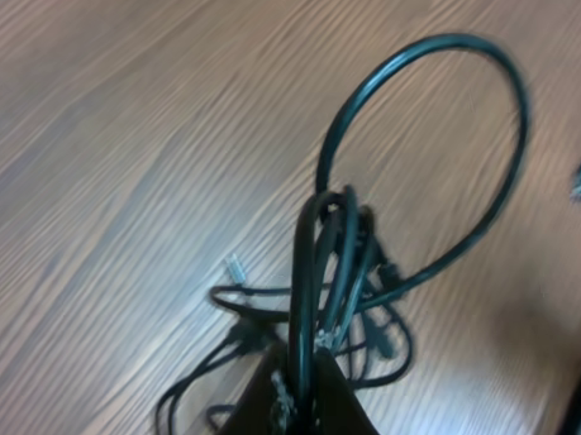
In this image, the depth of point (266, 307) is roughly 15.4 in.
Of the pair point (453, 14) and point (563, 326), the one farther out is point (453, 14).
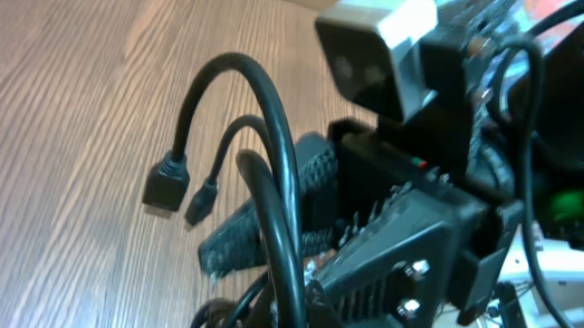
In this image, the depth of point (91, 151) is roughly 18.1 in.
Of the pair point (68, 292) and point (344, 216), the one farther out is point (68, 292).
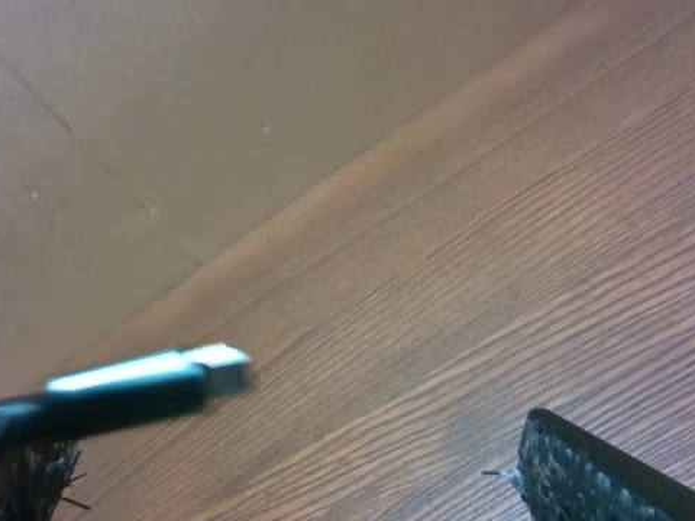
In this image, the depth of point (113, 83) is roughly 20.9 in.
